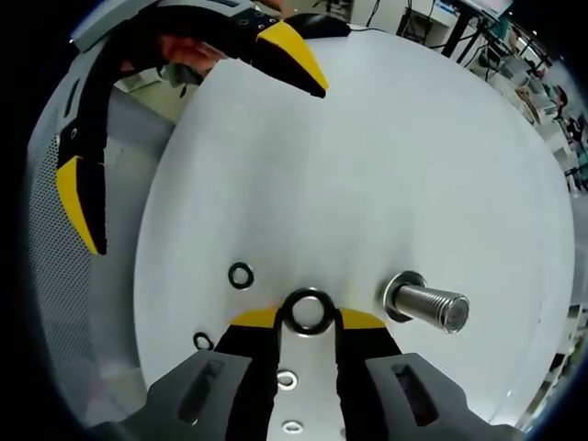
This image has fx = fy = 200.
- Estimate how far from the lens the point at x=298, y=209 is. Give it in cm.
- That's 13.7cm.
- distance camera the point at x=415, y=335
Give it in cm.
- Its depth is about 11.7cm.
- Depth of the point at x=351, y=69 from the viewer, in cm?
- It's about 16.6cm away.
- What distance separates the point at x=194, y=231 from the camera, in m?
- 0.137m, roughly.
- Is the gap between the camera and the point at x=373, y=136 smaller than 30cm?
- Yes
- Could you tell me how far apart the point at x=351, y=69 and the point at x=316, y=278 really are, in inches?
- They're about 8.9in apart.
